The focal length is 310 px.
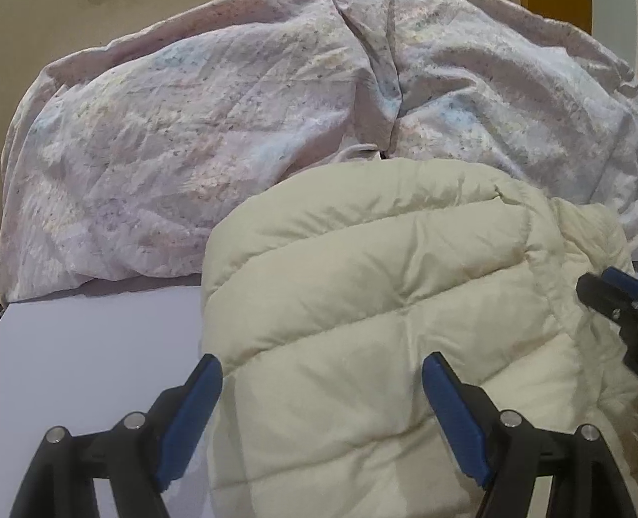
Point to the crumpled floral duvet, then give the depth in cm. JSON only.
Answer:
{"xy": [225, 119], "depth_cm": 26.0}

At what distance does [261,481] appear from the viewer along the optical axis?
93mm

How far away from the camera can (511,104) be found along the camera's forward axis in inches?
10.32

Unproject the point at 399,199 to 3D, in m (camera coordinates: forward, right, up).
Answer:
(0.154, 0.042, 0.031)

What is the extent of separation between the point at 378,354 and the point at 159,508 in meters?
0.094

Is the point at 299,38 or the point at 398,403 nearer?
the point at 398,403

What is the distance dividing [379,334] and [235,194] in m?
0.195

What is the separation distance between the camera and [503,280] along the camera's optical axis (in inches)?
5.21

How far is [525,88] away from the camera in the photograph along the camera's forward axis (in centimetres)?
24.7

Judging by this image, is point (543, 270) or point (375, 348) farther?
point (543, 270)

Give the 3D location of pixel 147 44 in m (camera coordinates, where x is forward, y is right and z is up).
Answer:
(0.247, -0.196, 0.251)

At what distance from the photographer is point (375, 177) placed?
162mm

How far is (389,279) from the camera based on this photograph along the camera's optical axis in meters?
0.130

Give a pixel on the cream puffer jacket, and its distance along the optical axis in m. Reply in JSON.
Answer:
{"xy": [375, 333], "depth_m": 0.119}

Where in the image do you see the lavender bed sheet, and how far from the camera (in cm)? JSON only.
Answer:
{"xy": [90, 353], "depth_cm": 23.3}

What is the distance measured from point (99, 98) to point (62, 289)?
0.787 ft

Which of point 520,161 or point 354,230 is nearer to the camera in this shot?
point 354,230

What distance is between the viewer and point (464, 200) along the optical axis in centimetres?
16.0

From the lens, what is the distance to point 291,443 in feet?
0.318

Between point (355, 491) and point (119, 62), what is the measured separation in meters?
0.442
